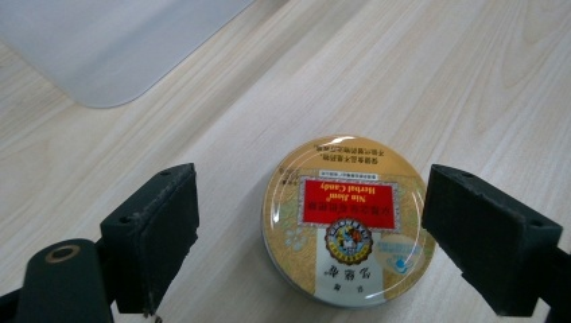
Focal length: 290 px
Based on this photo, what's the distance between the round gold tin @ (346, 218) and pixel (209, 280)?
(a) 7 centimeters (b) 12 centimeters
(a) 7 centimeters

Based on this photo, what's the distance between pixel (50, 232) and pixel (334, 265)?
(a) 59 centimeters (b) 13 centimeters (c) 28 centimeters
(b) 13 centimeters

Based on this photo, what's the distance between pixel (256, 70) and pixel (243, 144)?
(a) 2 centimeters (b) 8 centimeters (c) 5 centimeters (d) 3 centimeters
(c) 5 centimeters

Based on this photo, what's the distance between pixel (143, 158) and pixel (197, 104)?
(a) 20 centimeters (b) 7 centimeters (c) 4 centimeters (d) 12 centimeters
(c) 4 centimeters

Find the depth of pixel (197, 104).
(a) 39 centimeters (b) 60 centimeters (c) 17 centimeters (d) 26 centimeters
(c) 17 centimeters

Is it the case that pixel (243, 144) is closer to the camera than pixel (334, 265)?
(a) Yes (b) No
(b) No

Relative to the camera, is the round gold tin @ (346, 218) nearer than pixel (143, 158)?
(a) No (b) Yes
(b) Yes

